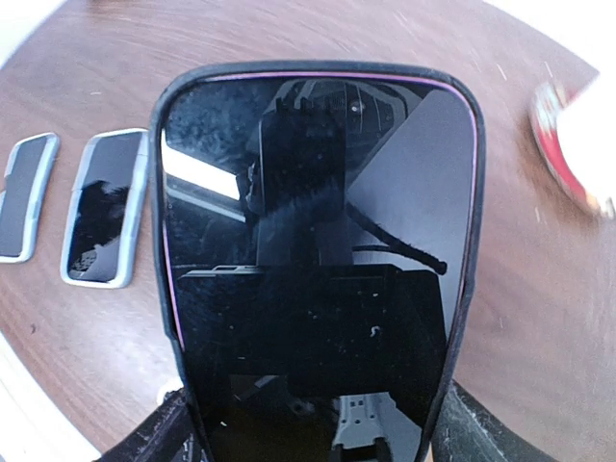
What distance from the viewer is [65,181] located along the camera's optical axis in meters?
0.275

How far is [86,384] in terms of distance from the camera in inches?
8.45

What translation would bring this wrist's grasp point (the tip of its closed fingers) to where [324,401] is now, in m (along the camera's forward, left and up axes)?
(-0.015, -0.001, 0.009)

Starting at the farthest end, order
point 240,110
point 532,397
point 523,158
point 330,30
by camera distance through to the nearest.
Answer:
point 330,30, point 523,158, point 532,397, point 240,110

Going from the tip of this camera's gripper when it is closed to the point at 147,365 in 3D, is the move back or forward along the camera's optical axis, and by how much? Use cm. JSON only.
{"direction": "forward", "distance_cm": 12.9}

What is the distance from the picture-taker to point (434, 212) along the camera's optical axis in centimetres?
6.7

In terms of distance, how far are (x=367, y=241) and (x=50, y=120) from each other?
0.439 meters

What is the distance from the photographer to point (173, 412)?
72mm

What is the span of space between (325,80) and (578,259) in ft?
1.021

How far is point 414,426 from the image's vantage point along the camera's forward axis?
3.13 inches

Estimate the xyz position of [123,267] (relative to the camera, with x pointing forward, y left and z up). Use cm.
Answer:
(23.7, 15.5, -3.2)

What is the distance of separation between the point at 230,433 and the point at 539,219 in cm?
29.6

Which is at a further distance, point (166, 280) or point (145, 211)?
point (145, 211)

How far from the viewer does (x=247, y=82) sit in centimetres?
6.1

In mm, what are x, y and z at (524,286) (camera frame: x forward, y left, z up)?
(233, -178, -49)

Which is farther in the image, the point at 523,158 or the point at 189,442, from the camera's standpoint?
the point at 523,158

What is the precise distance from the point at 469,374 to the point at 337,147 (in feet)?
0.750

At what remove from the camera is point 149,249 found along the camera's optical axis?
0.250 metres

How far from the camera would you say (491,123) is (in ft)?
0.926

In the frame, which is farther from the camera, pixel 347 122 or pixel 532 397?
pixel 532 397

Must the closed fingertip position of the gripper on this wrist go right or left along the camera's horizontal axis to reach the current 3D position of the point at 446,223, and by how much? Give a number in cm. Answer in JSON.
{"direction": "right", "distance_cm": 2.8}

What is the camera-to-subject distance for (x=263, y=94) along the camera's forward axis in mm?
62

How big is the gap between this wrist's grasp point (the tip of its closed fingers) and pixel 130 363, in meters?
0.206

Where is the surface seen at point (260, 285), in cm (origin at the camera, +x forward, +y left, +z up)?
(7.0, 1.1, -1.2)

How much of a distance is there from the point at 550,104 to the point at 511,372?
27.6cm

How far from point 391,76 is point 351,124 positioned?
1.4 centimetres

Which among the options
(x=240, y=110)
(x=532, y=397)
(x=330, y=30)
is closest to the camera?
(x=240, y=110)
